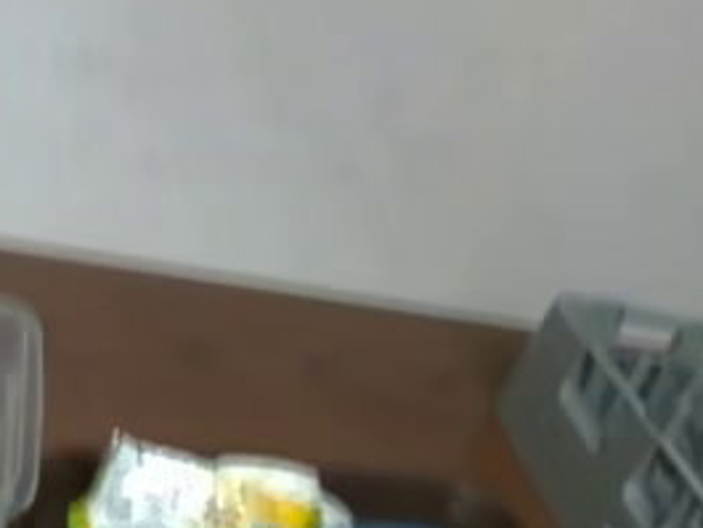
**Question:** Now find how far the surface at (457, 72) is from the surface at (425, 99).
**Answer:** around 3.0 centimeters

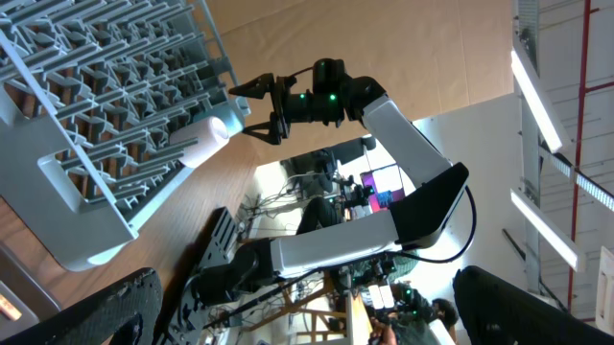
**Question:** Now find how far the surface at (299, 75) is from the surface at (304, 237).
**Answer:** around 54.2 centimeters

